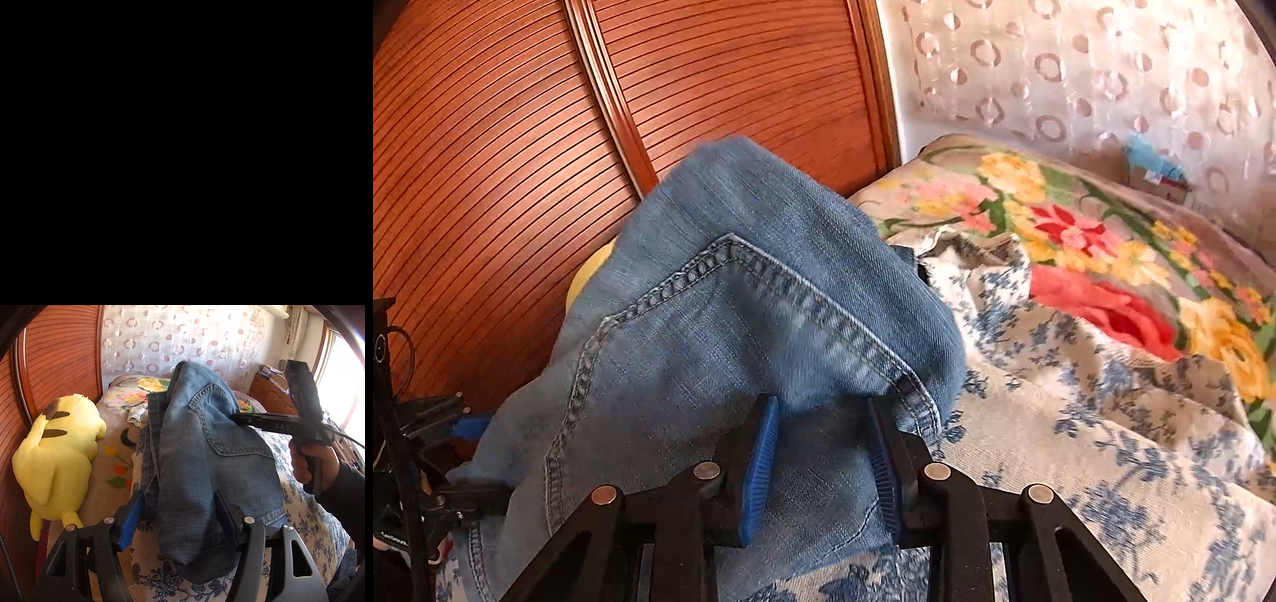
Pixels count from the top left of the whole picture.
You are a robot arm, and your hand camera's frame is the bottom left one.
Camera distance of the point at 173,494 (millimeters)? Somewhere near 107 millimeters.
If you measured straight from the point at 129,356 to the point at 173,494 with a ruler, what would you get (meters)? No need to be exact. Roughly 1.95 meters in a straight line.
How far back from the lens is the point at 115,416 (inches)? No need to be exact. The point at 115,416 sits about 22 inches away.
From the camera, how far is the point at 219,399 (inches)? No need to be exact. Close to 8 inches.
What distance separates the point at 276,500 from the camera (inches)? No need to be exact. It's roughly 5 inches from the lens.
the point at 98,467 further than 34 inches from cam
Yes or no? no
